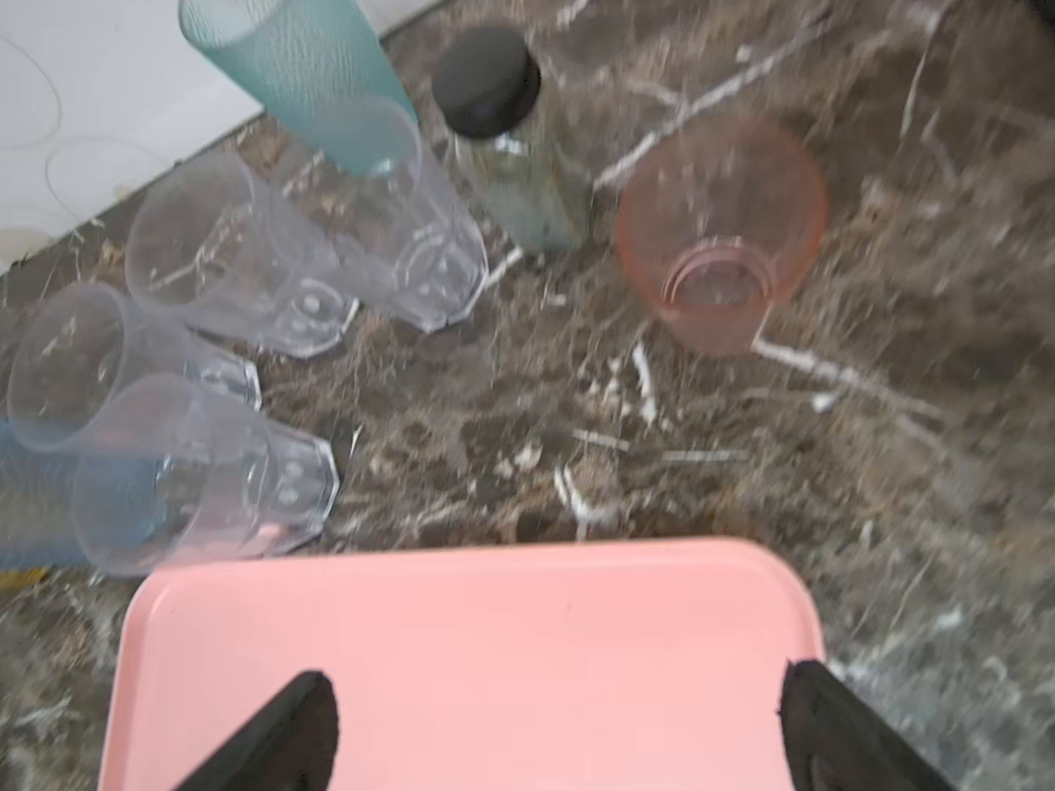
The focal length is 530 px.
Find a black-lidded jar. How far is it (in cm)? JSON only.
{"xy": [496, 102], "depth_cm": 20.2}
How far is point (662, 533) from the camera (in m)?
0.249
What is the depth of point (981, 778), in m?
0.196
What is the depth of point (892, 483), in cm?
22.6
